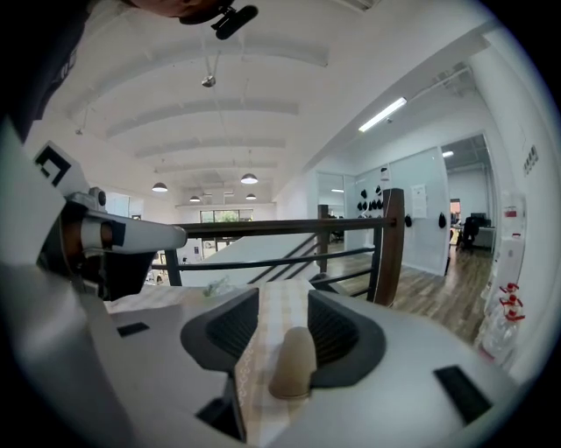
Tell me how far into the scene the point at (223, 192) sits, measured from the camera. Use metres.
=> 6.15 meters
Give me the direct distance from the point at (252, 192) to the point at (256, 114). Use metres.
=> 4.25 meters
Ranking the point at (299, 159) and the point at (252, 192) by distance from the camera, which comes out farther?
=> the point at (252, 192)
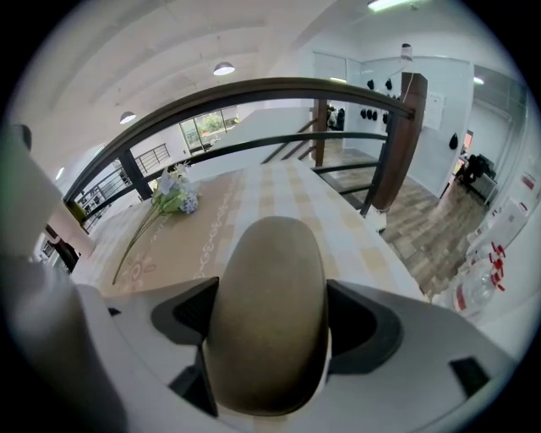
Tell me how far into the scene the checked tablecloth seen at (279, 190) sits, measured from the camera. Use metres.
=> 0.27 meters
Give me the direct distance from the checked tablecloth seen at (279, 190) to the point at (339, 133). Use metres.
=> 0.51 meters
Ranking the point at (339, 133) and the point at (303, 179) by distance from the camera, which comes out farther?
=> the point at (339, 133)
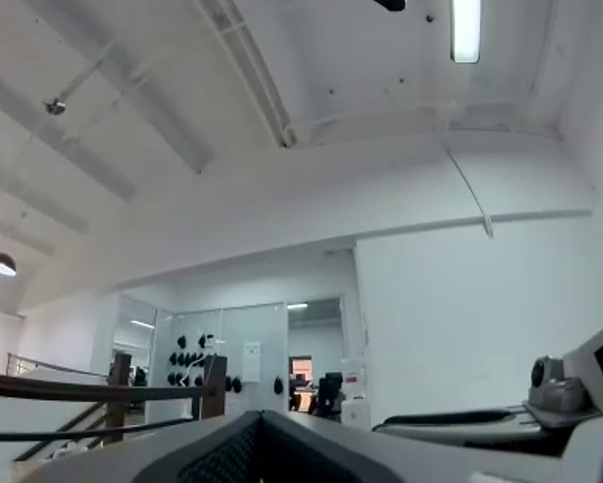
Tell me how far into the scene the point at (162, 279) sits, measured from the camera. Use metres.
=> 2.45 meters
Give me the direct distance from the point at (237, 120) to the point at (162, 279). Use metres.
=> 2.05 meters
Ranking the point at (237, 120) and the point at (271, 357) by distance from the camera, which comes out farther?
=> the point at (271, 357)
